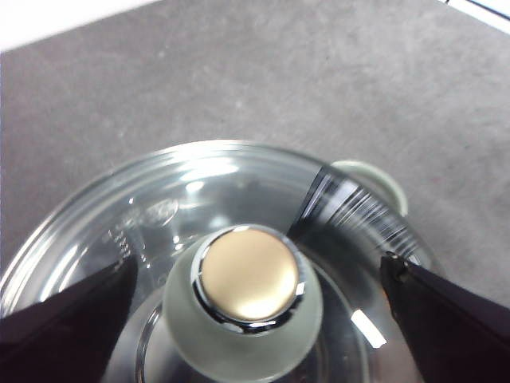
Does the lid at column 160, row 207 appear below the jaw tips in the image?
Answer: No.
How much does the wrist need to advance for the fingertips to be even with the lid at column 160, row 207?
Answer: 112mm.
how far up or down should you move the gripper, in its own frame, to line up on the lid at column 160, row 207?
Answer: 24mm down.
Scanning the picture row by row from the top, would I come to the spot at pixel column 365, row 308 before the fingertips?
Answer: No.
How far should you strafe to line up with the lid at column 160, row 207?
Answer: 68mm to the left.
